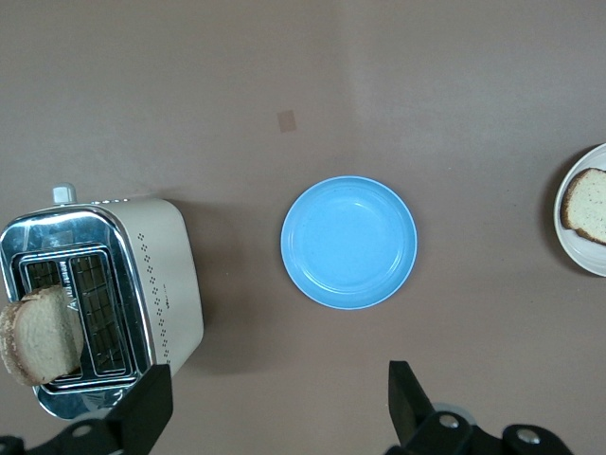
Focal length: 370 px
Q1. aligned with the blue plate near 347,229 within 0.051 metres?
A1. no

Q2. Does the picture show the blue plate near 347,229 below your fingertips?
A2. No.

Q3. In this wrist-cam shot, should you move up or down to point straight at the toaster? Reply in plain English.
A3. As shown by the wrist cam, the gripper reaches the toaster in aim by moving up.

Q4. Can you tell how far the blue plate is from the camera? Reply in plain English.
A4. From the viewpoint of this photo, the blue plate is 0.551 metres away.

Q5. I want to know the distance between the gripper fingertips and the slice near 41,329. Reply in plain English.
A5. The slice near 41,329 sits 0.359 metres from the gripper's fingertips.

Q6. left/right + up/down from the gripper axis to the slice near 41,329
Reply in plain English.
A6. The in-plane displacement from the gripper axis to the slice near 41,329 amounts to 0.275 metres to the left and 0.063 metres down.

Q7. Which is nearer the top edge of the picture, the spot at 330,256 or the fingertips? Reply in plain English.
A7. The spot at 330,256 is closer to the top edge than the fingertips.

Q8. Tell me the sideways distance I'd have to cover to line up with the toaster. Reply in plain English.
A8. The lateral shift required before the jaws line up with the toaster is 0.193 metres to the left.

